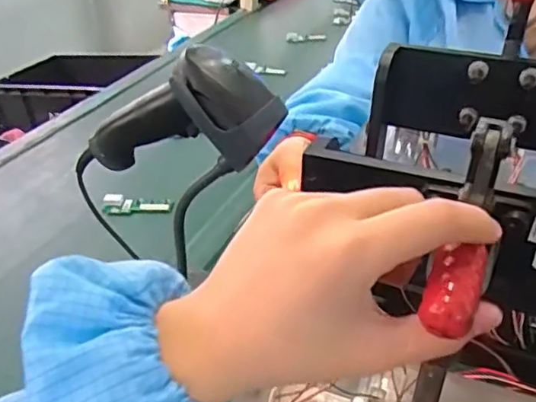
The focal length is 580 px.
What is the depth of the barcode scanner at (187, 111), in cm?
47.8
